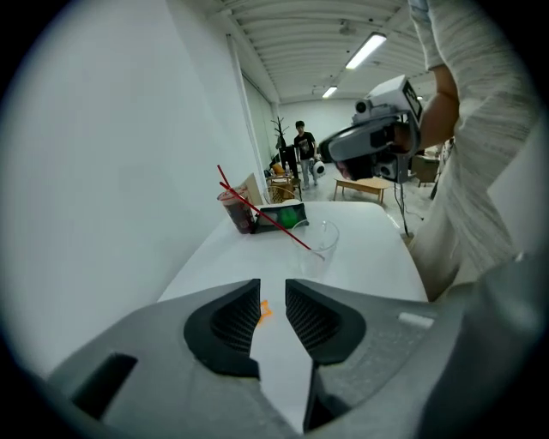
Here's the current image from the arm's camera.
How far away does the white table at column 369, row 258 sit from the point where this was shot? (Unit: cm)
around 24 cm

How far away does the orange stick at column 265, row 310 sit from the point where this was shot? (Unit: cm)
around 20 cm

How far away does pixel column 171, row 284 sit from the point where this was shot? (Unit: cm)
around 28 cm

How far away does pixel column 299, row 117 sit from the point where this was shot? (Unit: cm)
around 406 cm

How far away does pixel column 196, row 201 sit from the point where this was shot? (Unit: cm)
around 55 cm

How far away does pixel column 171, row 255 sit from the point where this was shot? (Unit: cm)
around 39 cm

How distant is pixel column 196, row 201 from the white table at column 369, row 258? (Unit: cm)
around 67 cm

